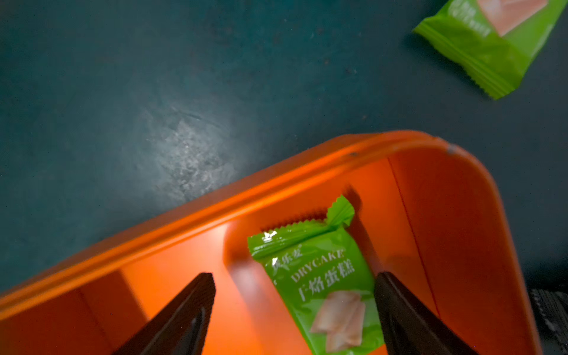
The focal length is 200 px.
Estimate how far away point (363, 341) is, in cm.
9.8
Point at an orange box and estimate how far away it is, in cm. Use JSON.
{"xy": [399, 180], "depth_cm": 10.6}
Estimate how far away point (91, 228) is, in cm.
11.4
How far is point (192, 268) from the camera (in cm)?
11.6
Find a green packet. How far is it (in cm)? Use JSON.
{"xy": [308, 254], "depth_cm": 9.6}
